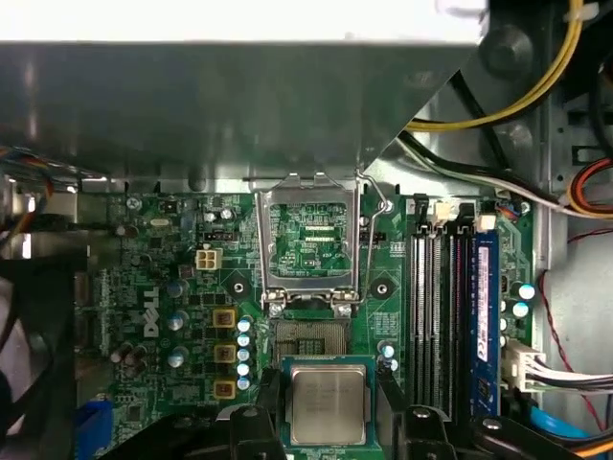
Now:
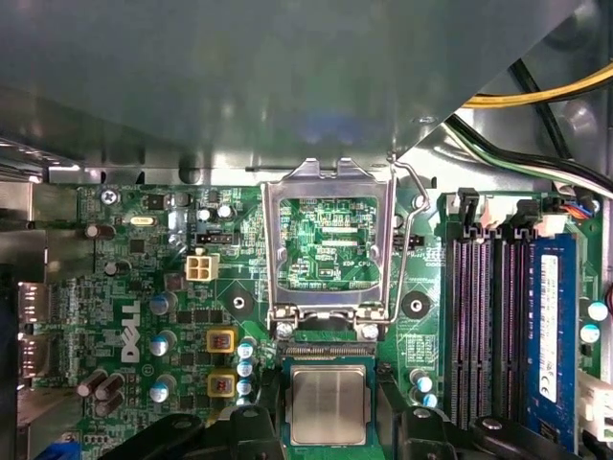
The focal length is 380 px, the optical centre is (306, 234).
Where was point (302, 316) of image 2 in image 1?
[289, 298]
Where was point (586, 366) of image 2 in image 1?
[520, 337]
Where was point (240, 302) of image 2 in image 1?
[240, 287]
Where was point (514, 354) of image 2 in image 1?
[460, 327]
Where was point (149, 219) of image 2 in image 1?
[165, 221]
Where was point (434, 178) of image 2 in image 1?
[397, 185]
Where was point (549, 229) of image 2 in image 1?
[483, 226]
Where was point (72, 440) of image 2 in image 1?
[105, 399]
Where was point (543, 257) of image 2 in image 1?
[480, 248]
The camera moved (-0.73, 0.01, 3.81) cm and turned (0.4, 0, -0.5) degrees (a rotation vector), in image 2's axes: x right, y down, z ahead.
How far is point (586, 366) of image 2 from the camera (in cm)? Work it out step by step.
In image 1: (520, 337)
Lens distortion: small
Without the rotation = (520, 337) rotated by (-0.4, 0, 0.5) degrees = (519, 342)
Shift in x = 519 - 586 = -67 px
Pixels from centre = 519 - 306 = 213 px
Depth = (focal length · move right - pixels from centre · move ahead) / shift = (380 · (-0.73) - 213 · 3.81) / (-67) = (-277.4 - 811.53) / (-67) = -1088.93 / (-67) = 16.3 cm
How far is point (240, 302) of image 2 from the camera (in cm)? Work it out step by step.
In image 1: (240, 287)
Lens distortion: small
Without the rotation = (240, 287) rotated by (-0.4, 0, 0.5) degrees = (239, 289)
Shift in y = 289 - 302 = -13 px
Pixels from centre = 289 - 234 = 55 px
Depth = (focal length · move down - pixels from centre · move ahead) / shift = (380 · 0.01 - 55 · 3.81) / (-13) = (3.8 - 209.55) / (-13) = -205.75 / (-13) = 15.8 cm
